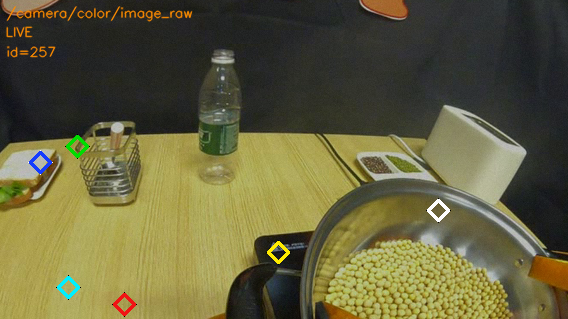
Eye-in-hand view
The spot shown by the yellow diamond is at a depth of 25.6 cm.
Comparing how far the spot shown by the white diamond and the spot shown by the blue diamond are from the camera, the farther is the spot shown by the blue diamond.
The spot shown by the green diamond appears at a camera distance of 29.5 cm.
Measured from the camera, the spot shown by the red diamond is 21.3 cm away.
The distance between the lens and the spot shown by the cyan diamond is 20.6 cm.
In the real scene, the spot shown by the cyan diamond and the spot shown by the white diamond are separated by 41.6 cm, point to point.
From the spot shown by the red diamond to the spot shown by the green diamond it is 23.9 cm.
